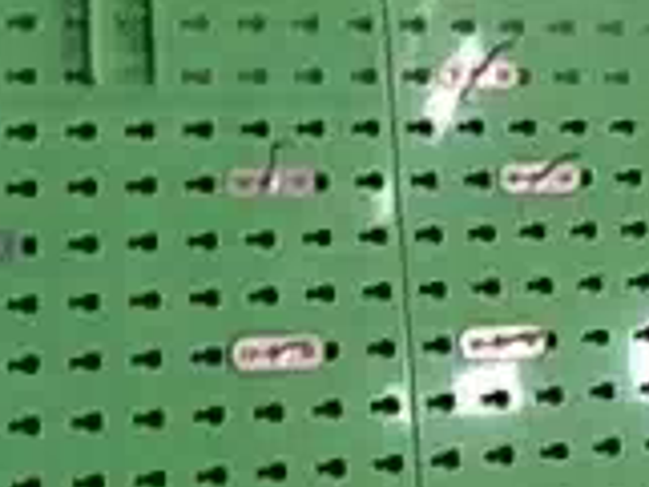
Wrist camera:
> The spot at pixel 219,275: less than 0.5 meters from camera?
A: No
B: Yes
A
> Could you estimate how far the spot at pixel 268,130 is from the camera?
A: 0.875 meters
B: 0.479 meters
A
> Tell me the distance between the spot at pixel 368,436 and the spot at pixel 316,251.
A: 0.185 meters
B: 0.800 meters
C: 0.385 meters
A
